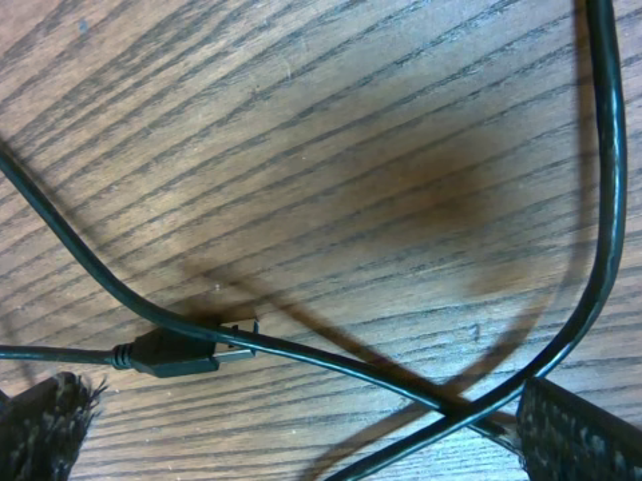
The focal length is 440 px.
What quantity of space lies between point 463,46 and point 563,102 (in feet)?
0.09

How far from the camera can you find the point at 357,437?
0.14 m

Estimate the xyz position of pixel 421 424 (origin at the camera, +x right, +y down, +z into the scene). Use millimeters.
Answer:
(32, 58, 137)

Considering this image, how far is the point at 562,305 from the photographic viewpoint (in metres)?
0.12

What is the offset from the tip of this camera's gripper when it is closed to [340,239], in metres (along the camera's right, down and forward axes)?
(0.008, -0.035, 0.032)

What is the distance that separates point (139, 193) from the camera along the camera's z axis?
0.14 m

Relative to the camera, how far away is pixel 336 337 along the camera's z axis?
13.6cm

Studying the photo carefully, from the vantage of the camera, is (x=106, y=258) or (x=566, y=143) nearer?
(x=566, y=143)

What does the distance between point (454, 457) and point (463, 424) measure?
0.070 feet

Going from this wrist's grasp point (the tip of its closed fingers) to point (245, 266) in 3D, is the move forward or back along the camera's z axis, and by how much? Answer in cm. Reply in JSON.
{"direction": "forward", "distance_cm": 4.1}

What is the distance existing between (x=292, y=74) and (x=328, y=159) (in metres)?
0.03

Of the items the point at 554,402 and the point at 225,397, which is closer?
the point at 554,402

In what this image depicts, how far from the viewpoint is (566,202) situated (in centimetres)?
11.3

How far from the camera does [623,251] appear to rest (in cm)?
11.3

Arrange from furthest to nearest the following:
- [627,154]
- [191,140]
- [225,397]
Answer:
[225,397] > [191,140] > [627,154]

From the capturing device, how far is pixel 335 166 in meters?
0.12

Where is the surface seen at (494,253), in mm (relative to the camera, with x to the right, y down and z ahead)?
(47, 3, 120)

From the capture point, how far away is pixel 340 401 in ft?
0.46

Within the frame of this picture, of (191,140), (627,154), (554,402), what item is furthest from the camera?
(191,140)

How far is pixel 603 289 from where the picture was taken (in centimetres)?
11.4

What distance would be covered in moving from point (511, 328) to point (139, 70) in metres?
0.13

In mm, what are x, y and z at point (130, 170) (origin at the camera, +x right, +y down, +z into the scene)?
(-60, -22, 135)

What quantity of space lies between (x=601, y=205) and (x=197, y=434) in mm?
148

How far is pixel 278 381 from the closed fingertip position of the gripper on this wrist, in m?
0.05

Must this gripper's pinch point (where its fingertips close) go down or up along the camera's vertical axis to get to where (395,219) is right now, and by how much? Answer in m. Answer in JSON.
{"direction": "up", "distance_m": 0.040}

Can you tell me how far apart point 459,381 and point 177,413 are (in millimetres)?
99

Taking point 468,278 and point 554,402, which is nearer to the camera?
point 554,402
